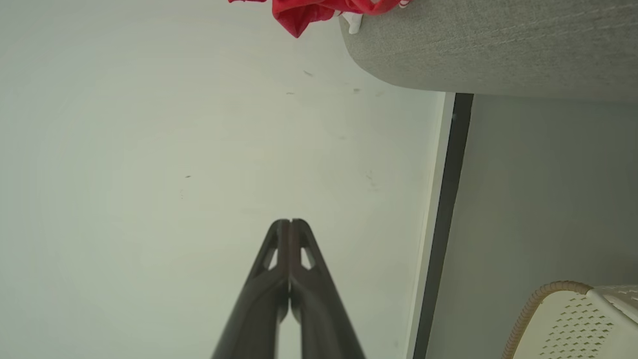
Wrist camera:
Query: Where in the image can you see any seat? Not visible? Then just say NOT_FOUND.
Result: [535, 28]
Query: Guess how far the basket is from the lens. Not visible? Then just say NOT_FOUND.
Result: 41.2 cm
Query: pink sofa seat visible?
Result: no
